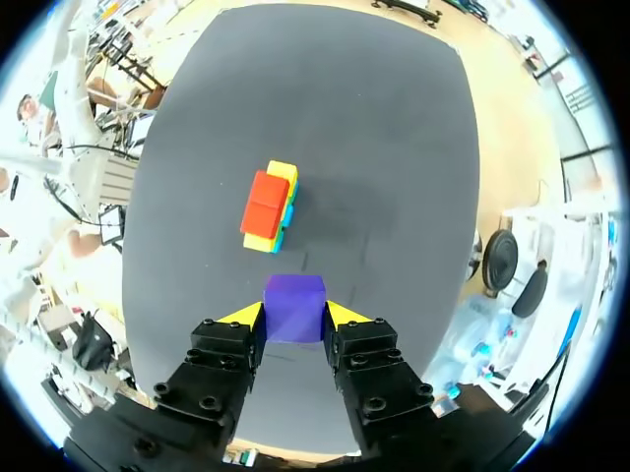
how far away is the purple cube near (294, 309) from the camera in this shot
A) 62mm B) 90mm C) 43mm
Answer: B
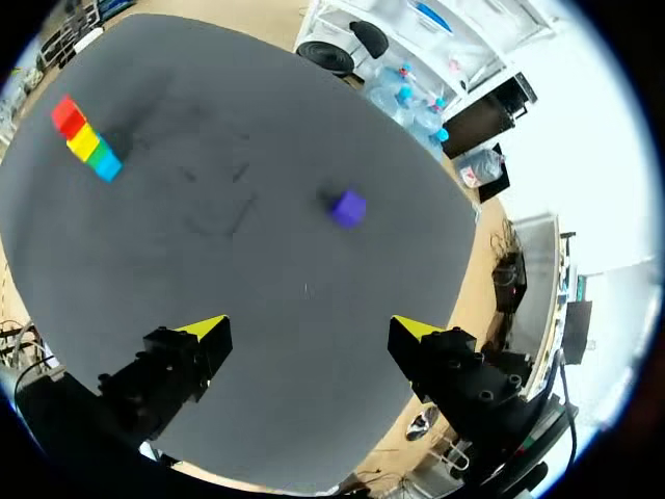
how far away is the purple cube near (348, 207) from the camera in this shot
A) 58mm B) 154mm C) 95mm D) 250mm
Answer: D
